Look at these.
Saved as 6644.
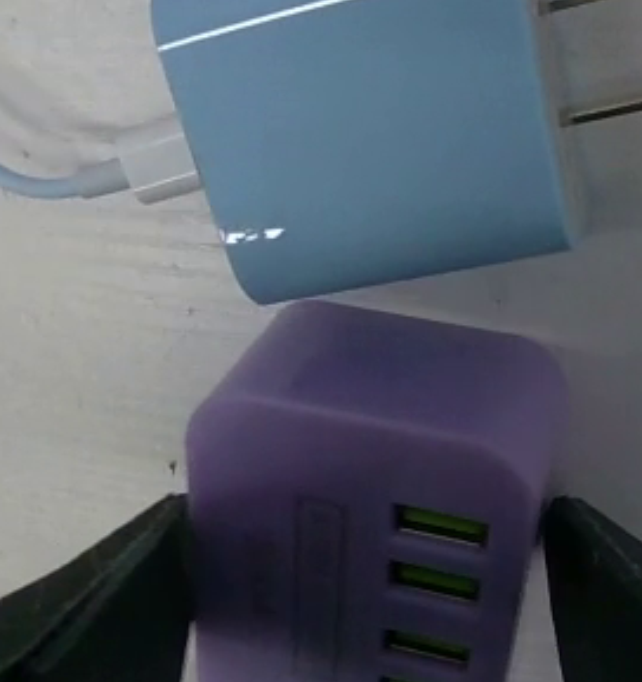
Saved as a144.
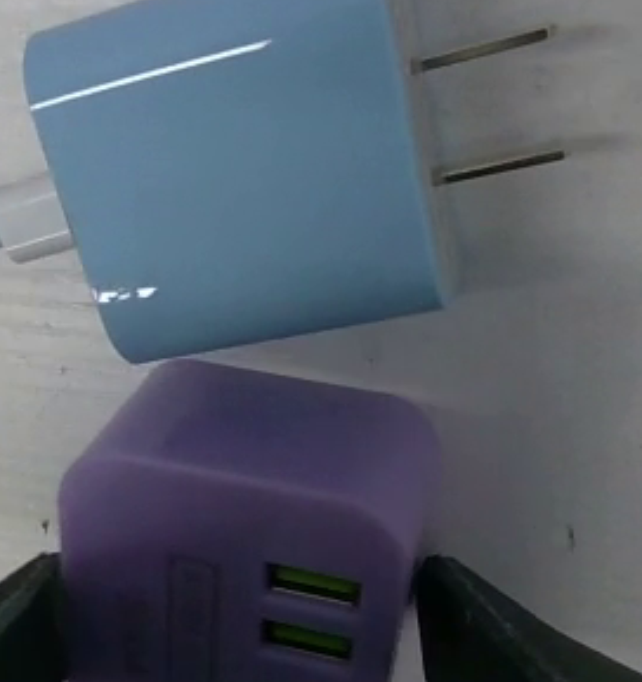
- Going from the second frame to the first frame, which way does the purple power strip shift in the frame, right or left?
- right
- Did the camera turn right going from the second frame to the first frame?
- no
